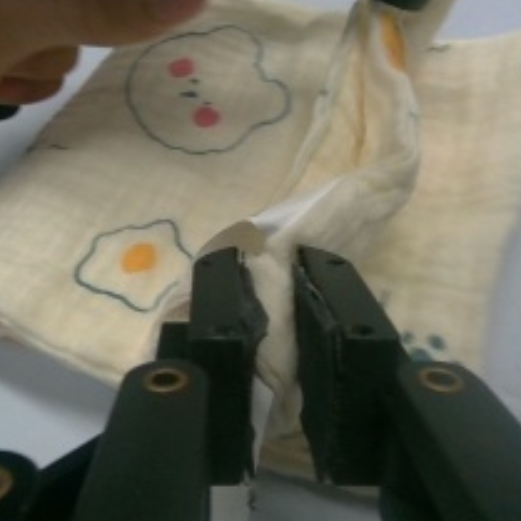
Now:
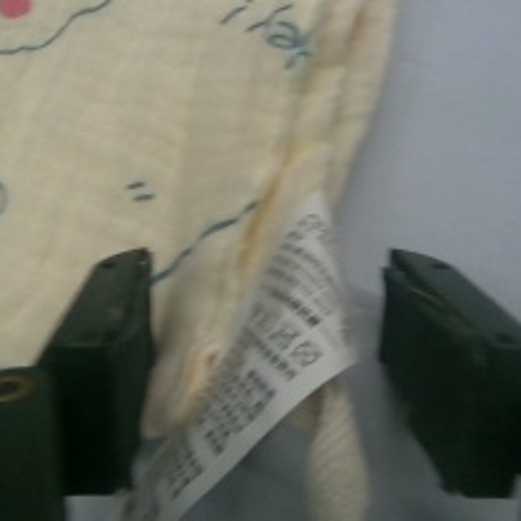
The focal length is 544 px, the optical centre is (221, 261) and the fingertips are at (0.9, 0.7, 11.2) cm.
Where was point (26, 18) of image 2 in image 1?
[214, 128]
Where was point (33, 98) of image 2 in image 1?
[218, 189]
